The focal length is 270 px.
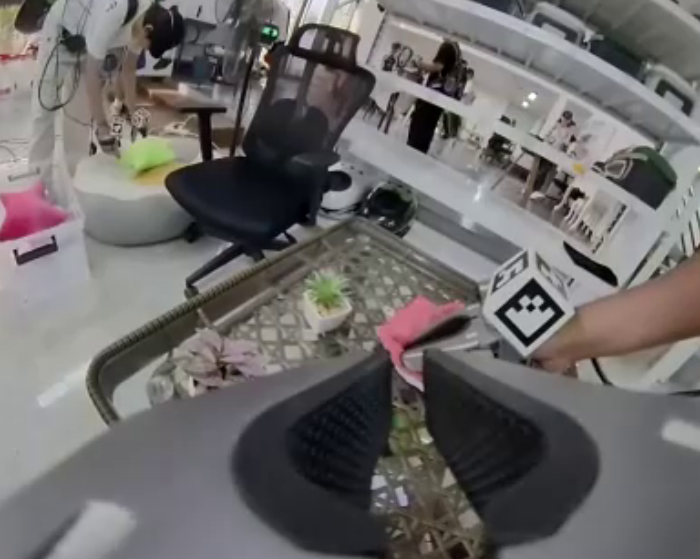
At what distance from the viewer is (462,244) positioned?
1.825m

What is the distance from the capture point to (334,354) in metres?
0.410

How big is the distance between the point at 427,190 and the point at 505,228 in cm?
42.2

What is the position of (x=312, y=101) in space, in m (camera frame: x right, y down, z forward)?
(-0.194, -0.765, 1.050)

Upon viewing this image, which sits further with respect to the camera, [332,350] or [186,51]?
[186,51]

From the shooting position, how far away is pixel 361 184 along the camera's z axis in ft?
5.179

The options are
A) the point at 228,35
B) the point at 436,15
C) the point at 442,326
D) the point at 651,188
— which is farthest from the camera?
the point at 228,35

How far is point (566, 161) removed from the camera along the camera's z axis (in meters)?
0.812

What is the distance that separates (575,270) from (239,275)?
1.341 metres

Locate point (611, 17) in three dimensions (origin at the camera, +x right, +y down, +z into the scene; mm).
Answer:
(1254, -1265, 556)

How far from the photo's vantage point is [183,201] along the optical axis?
0.934m

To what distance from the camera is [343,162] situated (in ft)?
5.479

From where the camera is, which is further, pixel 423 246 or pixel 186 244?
pixel 423 246

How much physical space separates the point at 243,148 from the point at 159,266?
26.66 inches

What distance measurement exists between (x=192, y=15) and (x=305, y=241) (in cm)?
433.4

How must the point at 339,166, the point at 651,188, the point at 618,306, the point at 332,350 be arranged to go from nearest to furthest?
the point at 618,306 < the point at 332,350 < the point at 651,188 < the point at 339,166

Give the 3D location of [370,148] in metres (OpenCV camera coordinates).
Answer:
(0.091, -0.676, 1.312)

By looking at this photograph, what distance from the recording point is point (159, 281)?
3.792ft

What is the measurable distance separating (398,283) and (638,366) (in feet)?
7.680

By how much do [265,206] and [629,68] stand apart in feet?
5.512

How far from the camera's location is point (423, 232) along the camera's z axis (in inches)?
70.78

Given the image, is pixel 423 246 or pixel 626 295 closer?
pixel 626 295

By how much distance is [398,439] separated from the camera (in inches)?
13.21
